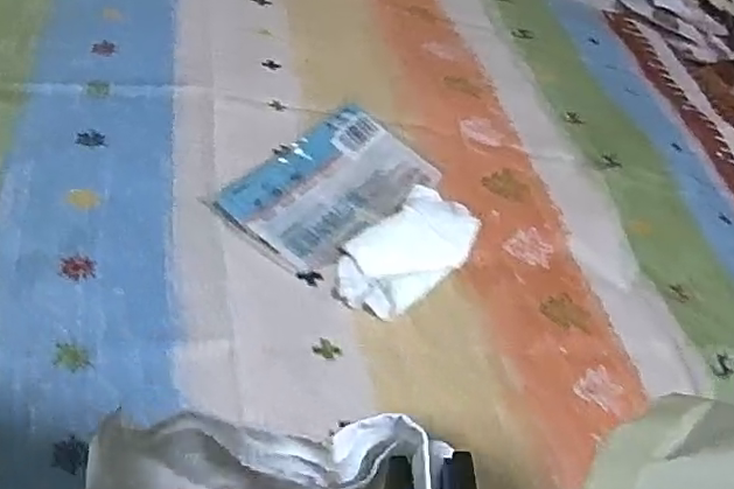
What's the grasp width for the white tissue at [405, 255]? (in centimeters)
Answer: My estimate is 5.6 centimeters.
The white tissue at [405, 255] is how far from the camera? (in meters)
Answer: The camera is 0.476 meters from the white tissue at [405, 255].
